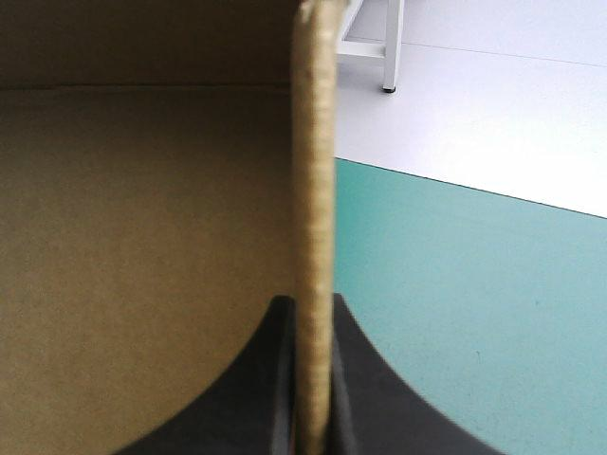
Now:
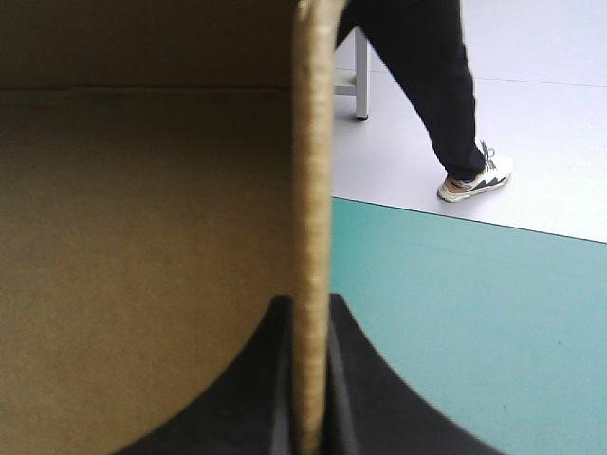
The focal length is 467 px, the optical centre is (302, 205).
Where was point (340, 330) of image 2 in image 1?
on the gripper
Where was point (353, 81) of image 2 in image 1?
[382, 52]
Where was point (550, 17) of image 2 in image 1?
out of view
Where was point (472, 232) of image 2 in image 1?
[474, 195]
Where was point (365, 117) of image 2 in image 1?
[393, 89]
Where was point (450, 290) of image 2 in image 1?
[446, 246]
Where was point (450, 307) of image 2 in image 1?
[445, 261]
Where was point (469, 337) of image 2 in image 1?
[460, 288]
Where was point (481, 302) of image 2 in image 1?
[475, 258]
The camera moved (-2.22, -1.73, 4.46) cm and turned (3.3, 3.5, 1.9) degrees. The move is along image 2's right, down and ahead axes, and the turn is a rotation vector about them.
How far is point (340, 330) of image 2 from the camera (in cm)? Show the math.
In image 1: it moves with the camera, so can't triangulate
Estimated depth ≈ 9.8 cm
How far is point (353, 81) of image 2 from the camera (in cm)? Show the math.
In image 1: (382, 52)
Lens distortion: small
Corrected for the turn = (382, 52) rotated by (-3.3, -3.5, -1.9) degrees = (347, 80)
Parallax in x = 347 − 353 = -6 px, too small to triangulate
Estimated depth ≈ 249.8 cm
